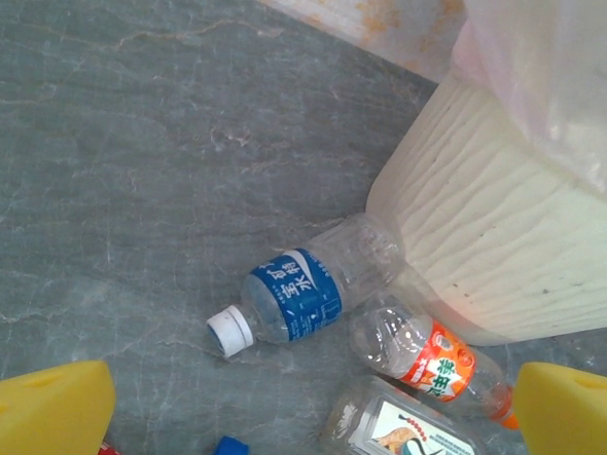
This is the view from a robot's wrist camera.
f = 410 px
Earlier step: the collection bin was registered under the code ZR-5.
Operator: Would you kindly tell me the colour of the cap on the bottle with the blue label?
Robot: The cap is white.
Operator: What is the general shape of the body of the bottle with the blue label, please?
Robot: Roughly cylindrical
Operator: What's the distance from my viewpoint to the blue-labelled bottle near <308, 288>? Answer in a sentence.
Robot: The blue-labelled bottle near <308, 288> sits about 28.4 cm away.
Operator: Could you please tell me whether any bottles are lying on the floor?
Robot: Yes, there are.
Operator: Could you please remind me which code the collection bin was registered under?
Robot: ZR-5
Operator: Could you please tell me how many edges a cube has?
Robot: 12 edges
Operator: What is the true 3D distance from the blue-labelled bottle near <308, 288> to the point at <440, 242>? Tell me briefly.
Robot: Roughly 10.2 cm in a straight line.
